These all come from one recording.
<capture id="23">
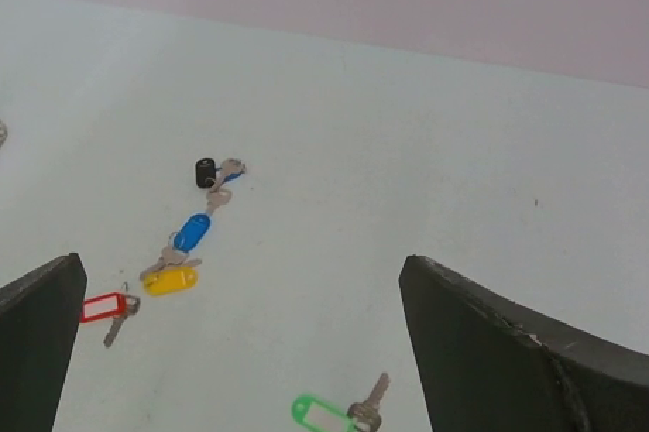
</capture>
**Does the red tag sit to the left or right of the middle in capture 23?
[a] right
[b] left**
[b]

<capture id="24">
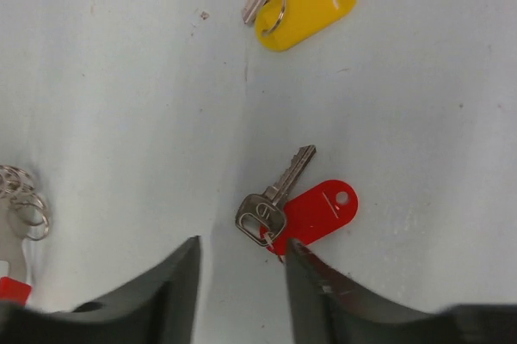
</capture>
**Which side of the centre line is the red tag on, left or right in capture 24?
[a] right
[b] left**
[b]

